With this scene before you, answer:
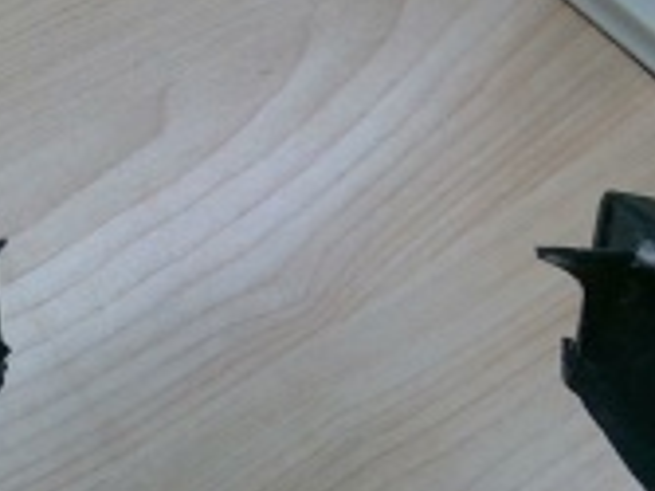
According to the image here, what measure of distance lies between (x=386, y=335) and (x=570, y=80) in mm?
103

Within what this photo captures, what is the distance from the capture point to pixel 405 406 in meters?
0.20

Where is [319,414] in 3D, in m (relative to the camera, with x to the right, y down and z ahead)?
(-0.002, 0.040, 0.201)

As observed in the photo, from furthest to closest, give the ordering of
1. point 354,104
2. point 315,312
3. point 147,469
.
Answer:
1. point 354,104
2. point 315,312
3. point 147,469

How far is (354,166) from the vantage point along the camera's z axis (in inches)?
9.31

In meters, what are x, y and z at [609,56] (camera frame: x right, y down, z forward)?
(0.084, -0.056, 0.268)

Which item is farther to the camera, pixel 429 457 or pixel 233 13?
pixel 233 13

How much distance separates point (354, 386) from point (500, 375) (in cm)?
3.6

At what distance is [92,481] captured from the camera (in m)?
0.19

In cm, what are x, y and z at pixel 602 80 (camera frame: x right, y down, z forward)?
(8.0, -4.8, 26.3)

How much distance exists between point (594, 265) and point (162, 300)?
0.13m

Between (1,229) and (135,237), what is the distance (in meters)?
0.04

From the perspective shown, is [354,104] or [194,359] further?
[354,104]

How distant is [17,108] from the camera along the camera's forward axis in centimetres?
23.1

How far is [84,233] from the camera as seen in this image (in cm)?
21.5

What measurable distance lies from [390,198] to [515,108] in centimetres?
5.0

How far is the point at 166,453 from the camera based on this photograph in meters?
0.19

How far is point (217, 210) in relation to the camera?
224mm

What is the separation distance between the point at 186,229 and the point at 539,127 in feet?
0.35

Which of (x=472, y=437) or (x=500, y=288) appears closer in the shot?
(x=472, y=437)

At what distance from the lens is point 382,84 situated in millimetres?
252

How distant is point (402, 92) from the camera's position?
251 millimetres

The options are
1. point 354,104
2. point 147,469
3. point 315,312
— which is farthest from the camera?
point 354,104
